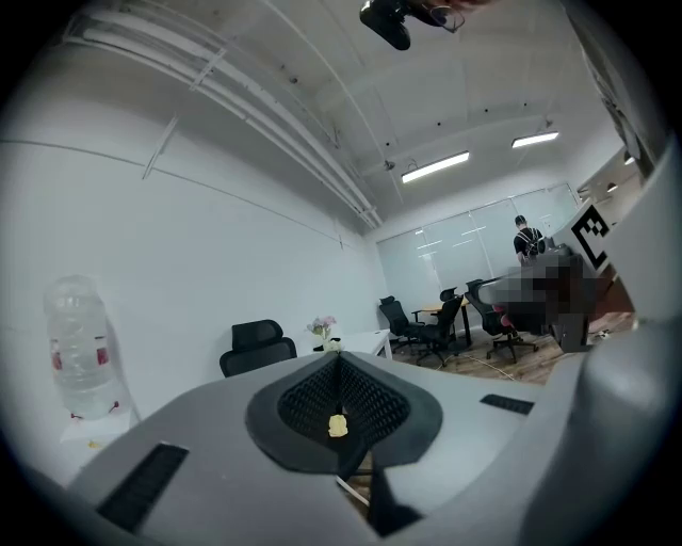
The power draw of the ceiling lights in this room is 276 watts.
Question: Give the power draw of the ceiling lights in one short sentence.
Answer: The ceiling lights draw 276 watts.

Question: How far does the camera sit from the point at (472, 217)? Round it. Don't use digits.
Answer: two hundred sixty-five centimetres

Question: Estimate how far from the lens the black chair at (256, 344) is. Round it. Don't use digits.
Answer: eighty-seven centimetres

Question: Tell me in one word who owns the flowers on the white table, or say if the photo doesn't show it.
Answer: Unknown

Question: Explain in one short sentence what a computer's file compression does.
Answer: It encodes data so that files take up less storage space.

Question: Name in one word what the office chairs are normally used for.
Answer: Sitting

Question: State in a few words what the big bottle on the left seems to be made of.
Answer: Clear plastic

Question: Along the viewing direction, how far away is the point at (340, 233)? Round it. Don't use digits.
Answer: two hundred seventy-five centimetres

Question: Please give distance of the black chair at (256, 344) from the point at (431, 149). Round it. Don't use digits.
Answer: three hundred ninety-four centimetres

